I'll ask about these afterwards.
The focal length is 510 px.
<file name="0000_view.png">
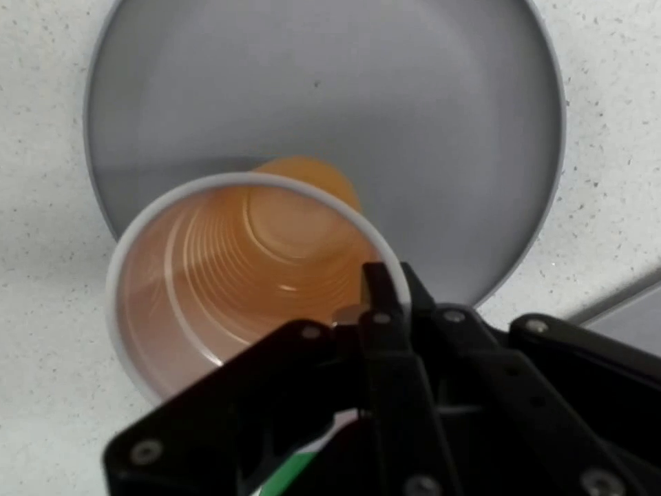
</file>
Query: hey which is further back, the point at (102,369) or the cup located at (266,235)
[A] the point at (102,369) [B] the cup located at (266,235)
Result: [A] the point at (102,369)
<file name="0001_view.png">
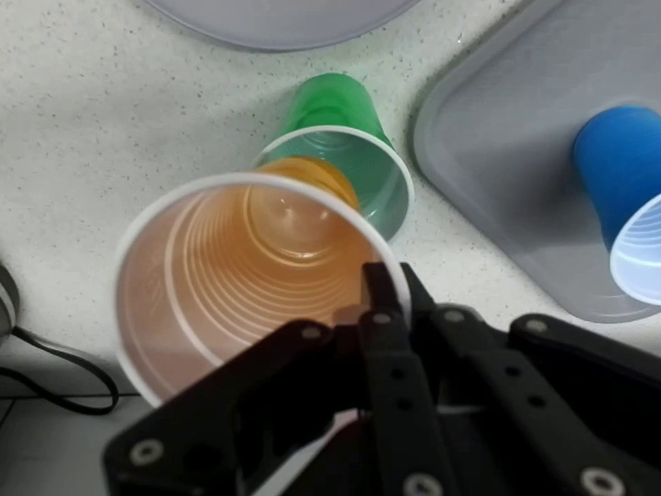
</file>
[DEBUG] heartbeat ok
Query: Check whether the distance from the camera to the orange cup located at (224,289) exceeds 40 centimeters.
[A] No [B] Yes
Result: [A] No
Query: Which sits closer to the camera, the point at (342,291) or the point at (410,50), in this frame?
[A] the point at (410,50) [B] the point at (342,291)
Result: [B] the point at (342,291)
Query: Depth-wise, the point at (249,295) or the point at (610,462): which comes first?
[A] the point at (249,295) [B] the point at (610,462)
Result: [B] the point at (610,462)
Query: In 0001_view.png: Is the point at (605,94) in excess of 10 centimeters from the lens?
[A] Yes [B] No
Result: [A] Yes
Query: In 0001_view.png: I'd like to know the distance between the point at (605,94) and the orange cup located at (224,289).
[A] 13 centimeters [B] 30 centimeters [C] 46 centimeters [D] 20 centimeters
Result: [B] 30 centimeters
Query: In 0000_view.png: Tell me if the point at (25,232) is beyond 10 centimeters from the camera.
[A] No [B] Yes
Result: [B] Yes
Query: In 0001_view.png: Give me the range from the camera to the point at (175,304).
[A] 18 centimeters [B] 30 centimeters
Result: [A] 18 centimeters
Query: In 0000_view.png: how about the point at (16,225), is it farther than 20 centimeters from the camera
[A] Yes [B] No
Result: [A] Yes
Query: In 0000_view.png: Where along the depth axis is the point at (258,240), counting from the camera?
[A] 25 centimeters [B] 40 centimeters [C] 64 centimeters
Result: [A] 25 centimeters
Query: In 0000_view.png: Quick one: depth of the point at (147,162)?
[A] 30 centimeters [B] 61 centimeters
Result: [A] 30 centimeters
